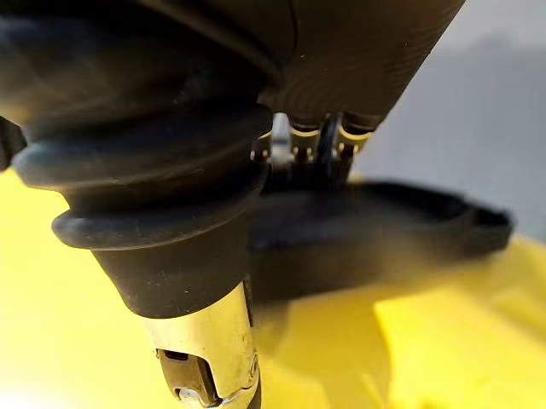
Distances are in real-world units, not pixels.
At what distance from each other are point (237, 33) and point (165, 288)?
59mm

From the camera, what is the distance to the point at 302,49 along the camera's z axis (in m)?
0.066

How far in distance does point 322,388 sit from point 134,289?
9.2 cm

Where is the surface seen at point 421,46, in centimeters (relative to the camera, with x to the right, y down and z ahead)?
(4.2, -4.5, 6.9)

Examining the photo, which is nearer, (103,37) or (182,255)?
(103,37)

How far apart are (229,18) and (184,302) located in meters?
0.064

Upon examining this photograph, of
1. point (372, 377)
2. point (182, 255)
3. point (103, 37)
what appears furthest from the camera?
point (372, 377)

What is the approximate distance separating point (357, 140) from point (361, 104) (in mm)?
46

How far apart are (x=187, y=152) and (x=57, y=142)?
2.5cm

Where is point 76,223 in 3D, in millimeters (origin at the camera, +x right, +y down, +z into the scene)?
(-40, 2, 54)

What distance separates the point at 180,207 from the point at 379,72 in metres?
0.068

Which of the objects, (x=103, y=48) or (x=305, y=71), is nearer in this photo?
(x=103, y=48)

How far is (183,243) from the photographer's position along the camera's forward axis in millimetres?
61

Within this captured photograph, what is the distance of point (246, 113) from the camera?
2.38 inches

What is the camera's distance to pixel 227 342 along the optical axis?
2.75 inches

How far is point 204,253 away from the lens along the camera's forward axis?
0.211 ft

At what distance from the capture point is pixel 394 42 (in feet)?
0.217

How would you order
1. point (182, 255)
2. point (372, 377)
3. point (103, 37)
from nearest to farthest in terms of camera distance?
point (103, 37), point (182, 255), point (372, 377)

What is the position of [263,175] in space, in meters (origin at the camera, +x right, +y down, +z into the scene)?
(-0.001, -0.011, 0.071)

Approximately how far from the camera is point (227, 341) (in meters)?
0.070

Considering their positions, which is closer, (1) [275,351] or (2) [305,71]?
(2) [305,71]

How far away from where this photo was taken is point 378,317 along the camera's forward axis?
147 mm

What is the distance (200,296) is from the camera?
0.066 meters
